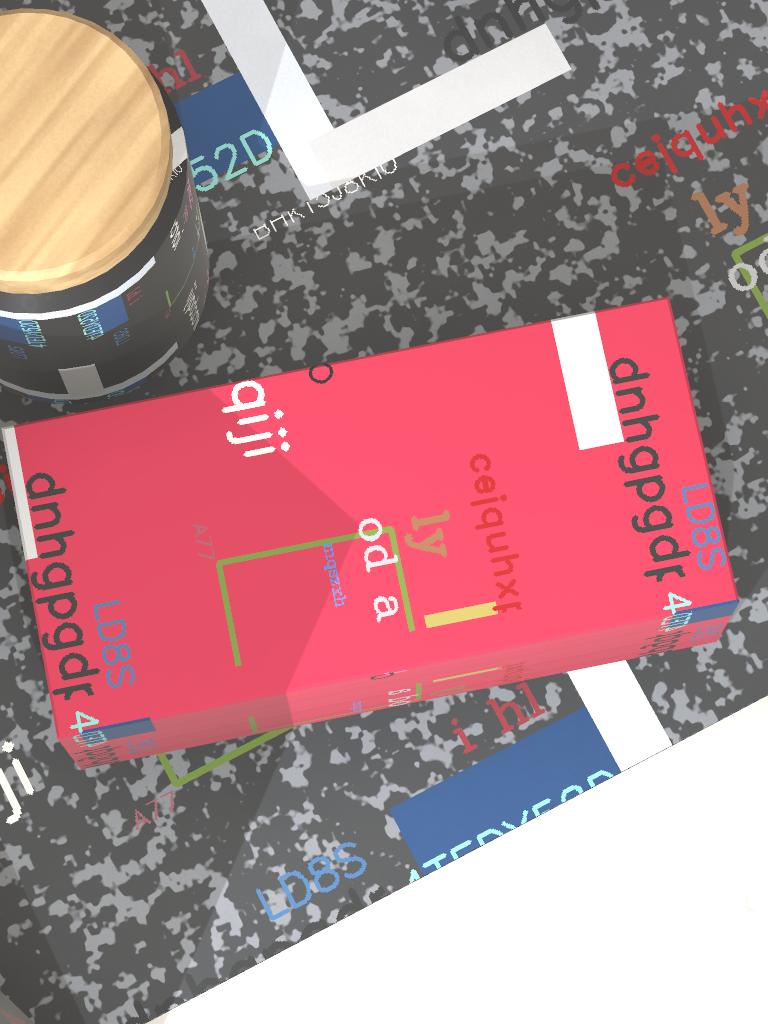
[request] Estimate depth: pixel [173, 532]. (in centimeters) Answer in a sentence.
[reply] It's roughly 81.8 cm from the lens.
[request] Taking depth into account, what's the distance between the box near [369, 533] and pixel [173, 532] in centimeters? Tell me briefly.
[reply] 5.2 cm or so.
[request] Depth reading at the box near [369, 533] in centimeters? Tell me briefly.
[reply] About 81.8 cm from the camera.
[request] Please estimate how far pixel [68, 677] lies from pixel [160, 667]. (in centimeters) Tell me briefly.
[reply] Roughly 2.4 cm in a straight line.
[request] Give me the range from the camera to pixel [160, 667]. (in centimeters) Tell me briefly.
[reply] 81.0 cm or so.
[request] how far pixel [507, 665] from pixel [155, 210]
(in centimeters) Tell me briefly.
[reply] Looks like 16.0 cm.
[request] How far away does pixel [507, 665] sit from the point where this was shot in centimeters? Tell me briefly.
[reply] Estimated at 83.9 cm.
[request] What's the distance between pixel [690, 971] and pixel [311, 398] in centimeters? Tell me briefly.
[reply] About 19.2 cm.
